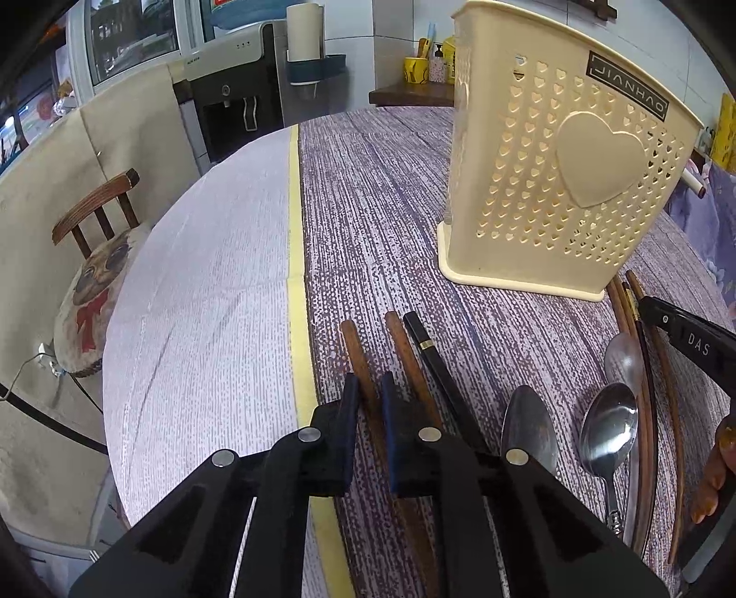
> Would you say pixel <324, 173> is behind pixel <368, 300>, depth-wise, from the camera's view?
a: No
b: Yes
b
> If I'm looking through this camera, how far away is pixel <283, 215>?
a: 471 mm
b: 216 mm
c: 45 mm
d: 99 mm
b
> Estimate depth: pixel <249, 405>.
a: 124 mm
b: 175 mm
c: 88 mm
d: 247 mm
a
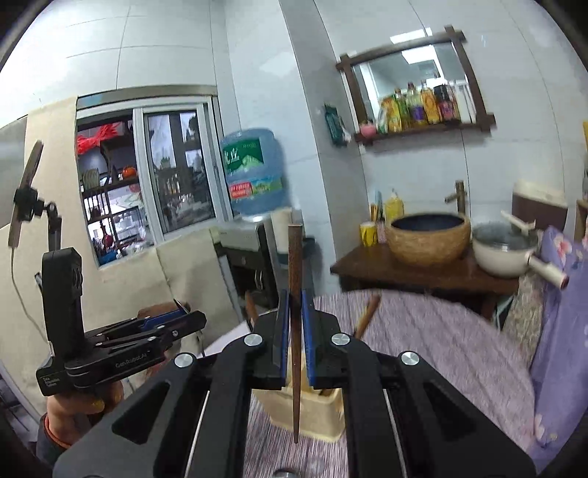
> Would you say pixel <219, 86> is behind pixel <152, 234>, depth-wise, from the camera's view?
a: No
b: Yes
b
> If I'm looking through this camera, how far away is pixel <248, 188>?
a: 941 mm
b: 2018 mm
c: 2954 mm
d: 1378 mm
a
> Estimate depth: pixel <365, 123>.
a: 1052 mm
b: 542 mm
a
